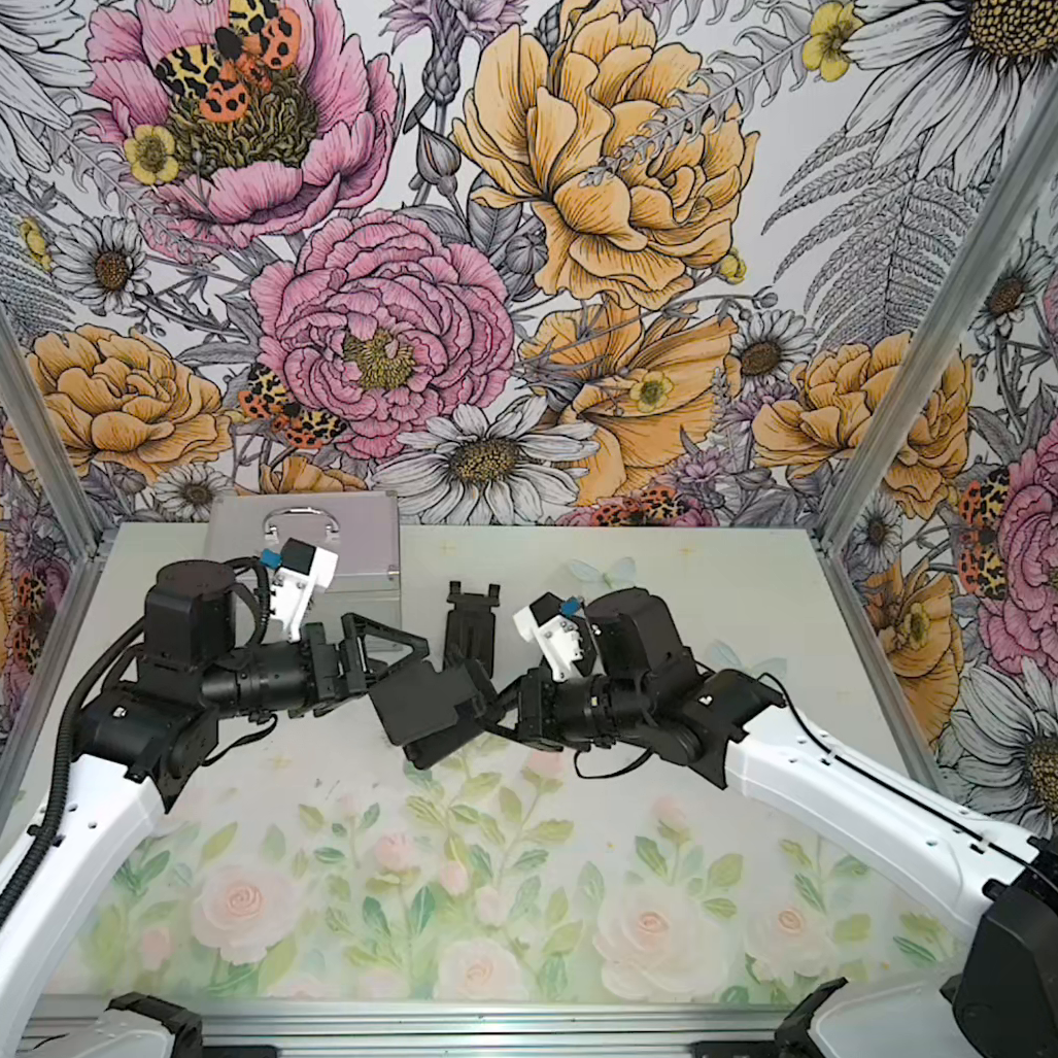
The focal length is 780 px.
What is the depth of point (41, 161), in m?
0.85
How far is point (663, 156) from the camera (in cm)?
85.9
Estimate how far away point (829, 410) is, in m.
1.12
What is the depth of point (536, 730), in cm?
68.6
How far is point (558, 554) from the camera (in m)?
1.23
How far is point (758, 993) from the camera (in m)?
0.82
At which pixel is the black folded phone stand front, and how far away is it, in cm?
(471, 629), 102.9 cm
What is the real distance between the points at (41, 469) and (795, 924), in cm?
113.9
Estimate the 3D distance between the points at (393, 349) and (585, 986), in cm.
79.4
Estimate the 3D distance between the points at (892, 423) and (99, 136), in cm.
106.7
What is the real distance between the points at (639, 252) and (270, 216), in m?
0.44
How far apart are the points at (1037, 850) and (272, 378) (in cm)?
94.5
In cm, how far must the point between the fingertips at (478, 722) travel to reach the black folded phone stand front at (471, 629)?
25.7
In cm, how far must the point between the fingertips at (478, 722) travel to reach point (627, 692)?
17.4
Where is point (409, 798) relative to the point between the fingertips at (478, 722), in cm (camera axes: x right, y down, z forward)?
-7.4, 11.8, 16.6
